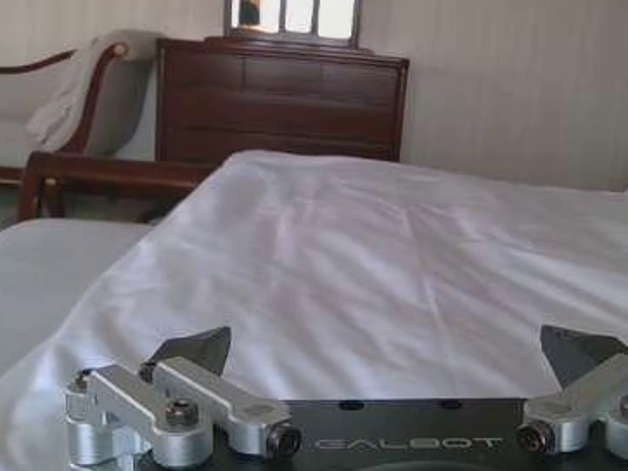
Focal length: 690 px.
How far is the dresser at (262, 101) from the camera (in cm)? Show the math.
True span ≈ 113.5 cm
Opposite edges: (158, 101), (403, 101)
Span in the image = 403 - 158 = 245 px
Distance from the camera = focal length × true span / span in the image = 690 × 113.5 / 245 = 319.7 cm
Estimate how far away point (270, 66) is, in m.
3.133
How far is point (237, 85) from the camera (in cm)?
314.3
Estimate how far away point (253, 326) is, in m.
0.716
